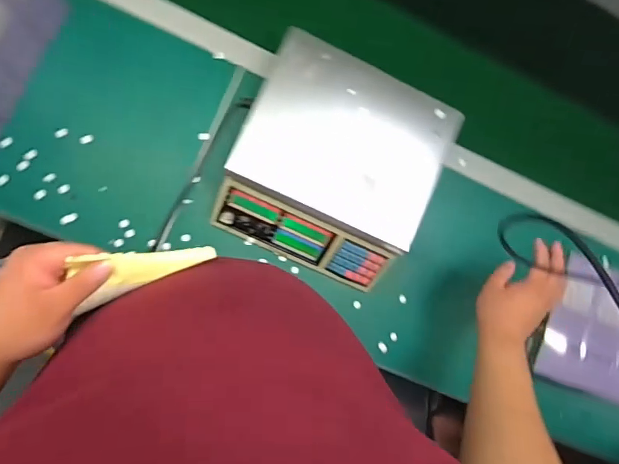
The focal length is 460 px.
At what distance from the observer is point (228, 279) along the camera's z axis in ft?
1.508

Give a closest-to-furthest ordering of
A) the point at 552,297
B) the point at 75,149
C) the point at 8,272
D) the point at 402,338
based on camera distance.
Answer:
the point at 8,272
the point at 552,297
the point at 75,149
the point at 402,338

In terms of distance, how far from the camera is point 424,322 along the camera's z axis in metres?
0.773

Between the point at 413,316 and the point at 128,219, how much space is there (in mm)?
472

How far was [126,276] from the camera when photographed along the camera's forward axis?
42.3 centimetres

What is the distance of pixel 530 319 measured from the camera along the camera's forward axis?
0.604m

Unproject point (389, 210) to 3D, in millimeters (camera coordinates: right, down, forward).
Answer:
(116, -31, 666)

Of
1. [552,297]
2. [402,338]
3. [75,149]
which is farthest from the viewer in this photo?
[402,338]

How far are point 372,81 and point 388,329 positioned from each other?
382mm

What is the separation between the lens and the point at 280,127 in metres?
0.634

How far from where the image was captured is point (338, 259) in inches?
27.29

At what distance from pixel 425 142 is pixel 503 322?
268 mm

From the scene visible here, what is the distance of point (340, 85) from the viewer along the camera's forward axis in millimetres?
643

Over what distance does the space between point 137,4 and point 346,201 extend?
1.335 ft

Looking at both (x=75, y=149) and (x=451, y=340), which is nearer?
(x=75, y=149)

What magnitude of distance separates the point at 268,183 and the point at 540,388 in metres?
0.597

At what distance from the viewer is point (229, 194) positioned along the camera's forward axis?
65.9 cm

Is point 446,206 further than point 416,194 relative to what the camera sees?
Yes

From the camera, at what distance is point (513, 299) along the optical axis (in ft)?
1.992

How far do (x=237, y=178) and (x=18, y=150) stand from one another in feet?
1.054

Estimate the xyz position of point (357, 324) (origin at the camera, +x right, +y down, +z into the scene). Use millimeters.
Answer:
(77, 148, 737)

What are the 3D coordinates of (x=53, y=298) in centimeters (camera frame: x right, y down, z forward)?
(-21.5, 5.6, 39.2)

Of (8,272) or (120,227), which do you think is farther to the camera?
(120,227)
